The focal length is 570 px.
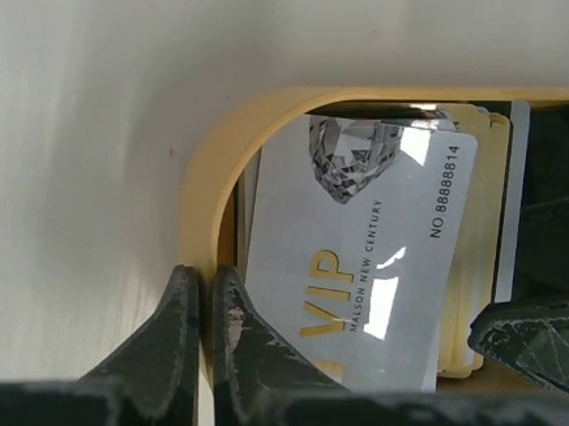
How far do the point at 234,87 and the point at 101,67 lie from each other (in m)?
0.04

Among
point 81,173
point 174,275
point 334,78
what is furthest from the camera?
point 334,78

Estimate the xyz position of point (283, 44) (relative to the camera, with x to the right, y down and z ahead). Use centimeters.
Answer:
(-0.1, -5.1, 17.2)

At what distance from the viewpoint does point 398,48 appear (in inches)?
7.48

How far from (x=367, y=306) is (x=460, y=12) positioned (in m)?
0.11

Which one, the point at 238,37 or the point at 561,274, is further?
the point at 561,274

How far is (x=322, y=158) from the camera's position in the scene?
0.491ft

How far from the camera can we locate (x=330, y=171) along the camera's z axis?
0.494 ft

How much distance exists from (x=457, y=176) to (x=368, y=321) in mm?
46

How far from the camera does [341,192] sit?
152 millimetres

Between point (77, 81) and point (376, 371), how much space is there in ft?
0.38

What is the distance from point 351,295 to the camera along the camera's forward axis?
158mm

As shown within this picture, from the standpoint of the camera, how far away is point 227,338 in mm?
94

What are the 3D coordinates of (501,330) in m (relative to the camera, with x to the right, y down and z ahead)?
(0.053, 0.029, 0.148)

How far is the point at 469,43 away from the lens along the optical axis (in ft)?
0.66

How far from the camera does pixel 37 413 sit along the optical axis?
0.102 feet

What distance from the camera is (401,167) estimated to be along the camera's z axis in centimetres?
15.2

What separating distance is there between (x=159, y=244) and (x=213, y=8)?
0.07 m

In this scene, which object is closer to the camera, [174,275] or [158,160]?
[174,275]

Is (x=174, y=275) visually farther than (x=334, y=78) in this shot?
No

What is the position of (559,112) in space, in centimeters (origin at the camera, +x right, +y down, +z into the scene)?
(9.3, -3.5, 20.5)

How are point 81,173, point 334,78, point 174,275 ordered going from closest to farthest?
point 174,275
point 81,173
point 334,78
